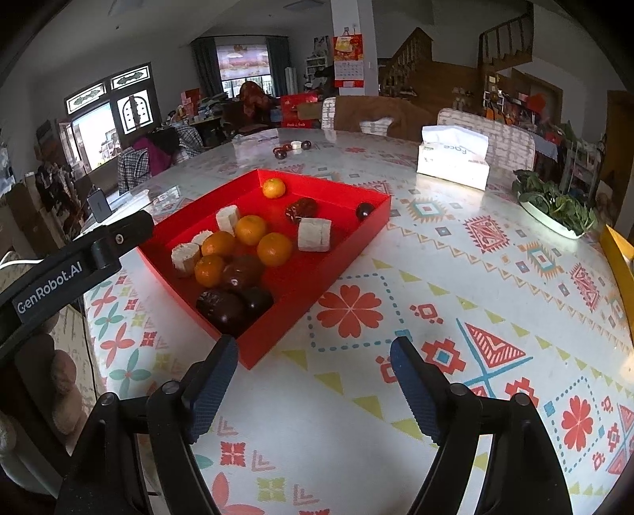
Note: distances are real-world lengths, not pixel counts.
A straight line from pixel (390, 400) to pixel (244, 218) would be 22.4 centimetres long.
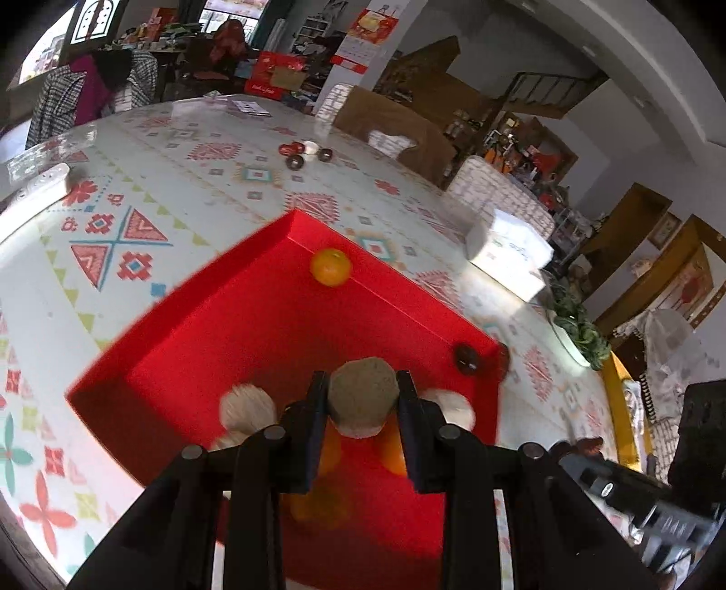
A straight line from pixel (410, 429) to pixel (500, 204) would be 93.8 centimetres long.
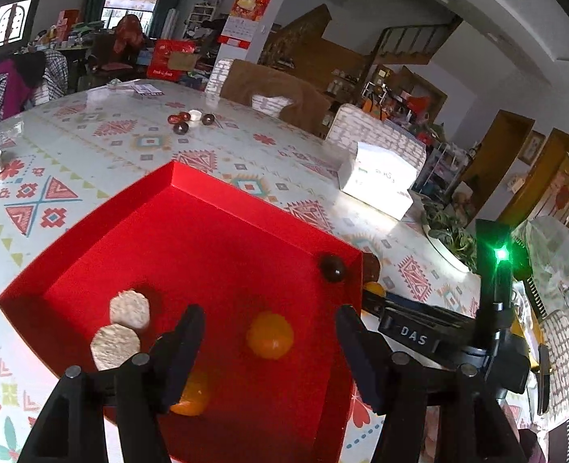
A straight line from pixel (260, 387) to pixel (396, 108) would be 324.5 centimetres long.
